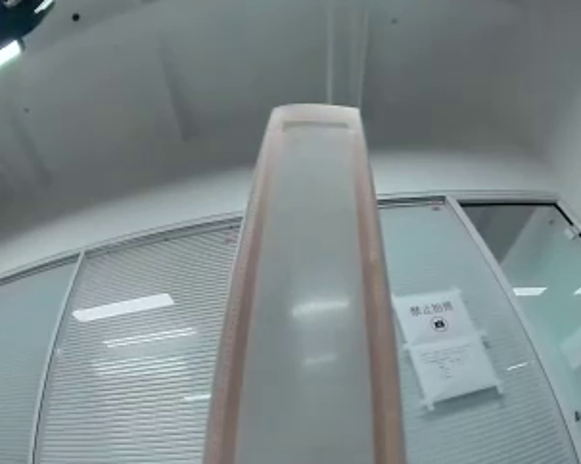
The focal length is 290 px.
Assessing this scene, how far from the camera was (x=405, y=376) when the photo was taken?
886 mm

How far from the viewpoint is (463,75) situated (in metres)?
2.09

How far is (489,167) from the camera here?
187.2cm

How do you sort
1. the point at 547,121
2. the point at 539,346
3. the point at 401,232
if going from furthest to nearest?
the point at 547,121 → the point at 401,232 → the point at 539,346

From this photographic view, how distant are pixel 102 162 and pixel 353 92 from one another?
200.5cm

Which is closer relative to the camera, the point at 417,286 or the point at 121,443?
the point at 121,443

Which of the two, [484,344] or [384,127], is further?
[384,127]

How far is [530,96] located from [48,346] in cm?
374.5

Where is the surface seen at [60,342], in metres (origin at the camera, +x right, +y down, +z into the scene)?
(-1.122, 0.448, 1.133)

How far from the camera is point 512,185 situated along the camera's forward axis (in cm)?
172.3

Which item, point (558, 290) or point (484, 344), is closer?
point (484, 344)

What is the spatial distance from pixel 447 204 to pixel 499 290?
62.4 cm

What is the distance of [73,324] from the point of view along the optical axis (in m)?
1.20

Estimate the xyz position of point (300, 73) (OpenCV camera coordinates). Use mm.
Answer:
(55, -1134, 2076)

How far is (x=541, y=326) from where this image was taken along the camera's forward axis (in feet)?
3.44

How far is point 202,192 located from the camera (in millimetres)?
1829

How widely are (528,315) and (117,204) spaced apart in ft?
8.18

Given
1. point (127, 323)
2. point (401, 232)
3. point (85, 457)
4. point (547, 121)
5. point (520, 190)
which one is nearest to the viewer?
point (85, 457)

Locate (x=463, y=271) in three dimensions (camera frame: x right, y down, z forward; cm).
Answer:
(80.0, 14.6, 121.6)

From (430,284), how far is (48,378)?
1.78 m

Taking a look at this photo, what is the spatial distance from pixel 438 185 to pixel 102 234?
2063 millimetres

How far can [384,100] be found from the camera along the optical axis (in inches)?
86.74

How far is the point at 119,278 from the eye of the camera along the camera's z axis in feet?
4.54
